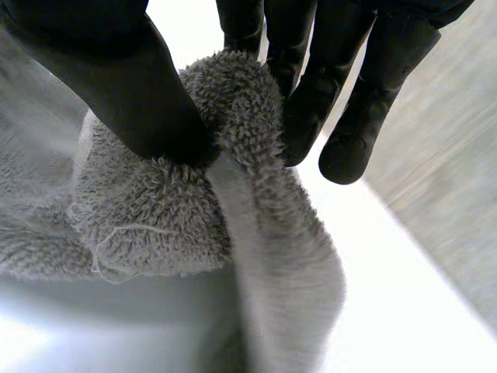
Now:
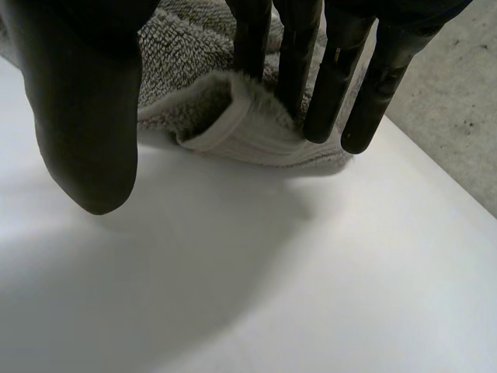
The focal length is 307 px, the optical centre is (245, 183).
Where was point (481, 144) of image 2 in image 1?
out of view
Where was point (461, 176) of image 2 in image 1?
out of view
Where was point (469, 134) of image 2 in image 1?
out of view
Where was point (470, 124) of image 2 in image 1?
out of view
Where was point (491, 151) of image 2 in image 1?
out of view
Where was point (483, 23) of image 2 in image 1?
out of view
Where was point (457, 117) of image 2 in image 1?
out of view
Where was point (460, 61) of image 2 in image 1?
out of view
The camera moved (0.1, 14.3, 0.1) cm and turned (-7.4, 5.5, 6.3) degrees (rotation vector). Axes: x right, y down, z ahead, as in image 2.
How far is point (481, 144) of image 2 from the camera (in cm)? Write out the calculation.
Same point in image 1: out of view, so can't triangulate
Depth by eye: about 48.6 cm
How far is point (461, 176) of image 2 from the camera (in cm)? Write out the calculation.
Same point in image 1: out of view, so can't triangulate
Depth by eye: about 50.8 cm
